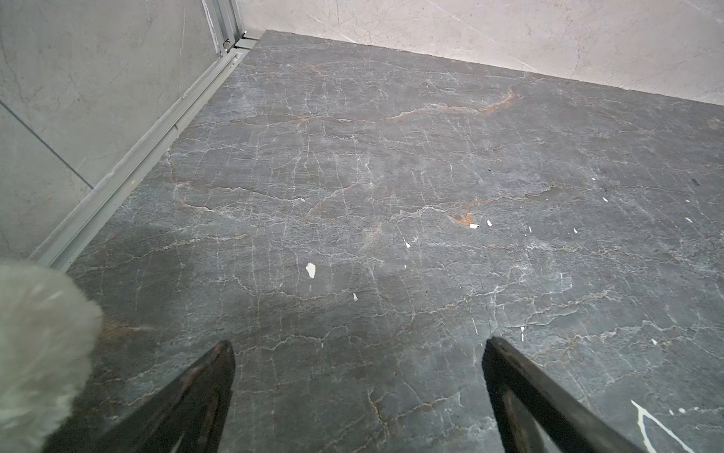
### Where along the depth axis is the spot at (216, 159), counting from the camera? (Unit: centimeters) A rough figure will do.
22

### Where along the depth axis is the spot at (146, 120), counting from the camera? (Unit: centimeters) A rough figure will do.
29

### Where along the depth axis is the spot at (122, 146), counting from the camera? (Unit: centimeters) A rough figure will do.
27

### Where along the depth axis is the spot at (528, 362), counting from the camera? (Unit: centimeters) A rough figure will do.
7

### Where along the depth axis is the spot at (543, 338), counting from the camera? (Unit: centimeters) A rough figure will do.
16

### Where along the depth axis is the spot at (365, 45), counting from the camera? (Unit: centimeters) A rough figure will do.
36

